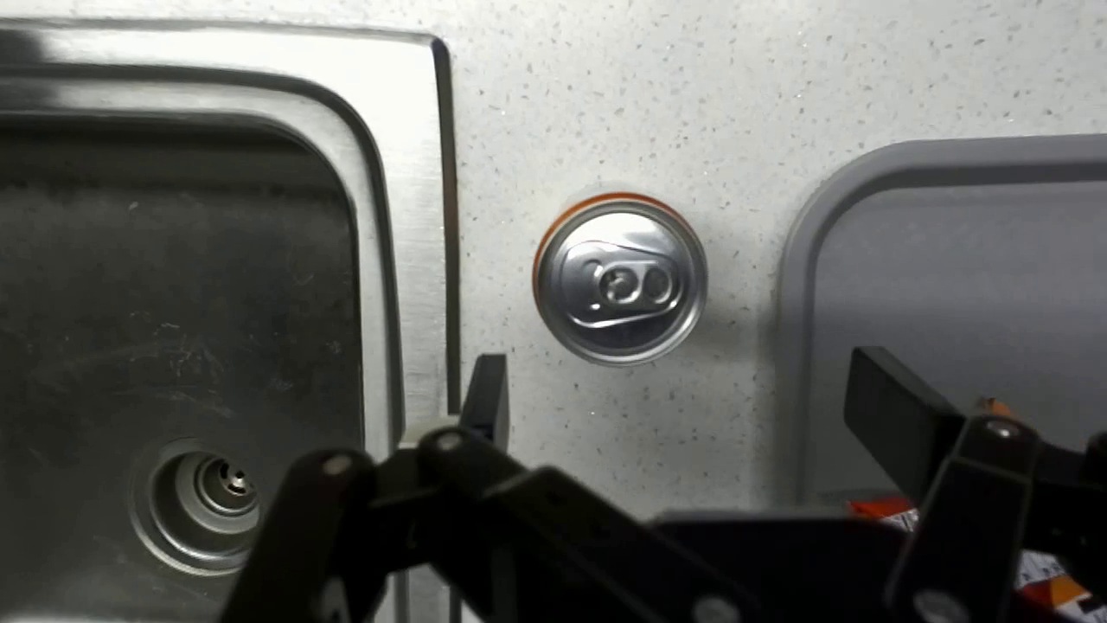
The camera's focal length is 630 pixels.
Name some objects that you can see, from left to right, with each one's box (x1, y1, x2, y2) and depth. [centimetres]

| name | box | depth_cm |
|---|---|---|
| stainless steel sink | [0, 22, 458, 621] | 43.9 |
| silver soda can | [533, 191, 707, 366] | 19.9 |
| gray plastic tray | [777, 136, 1107, 502] | 29.2 |

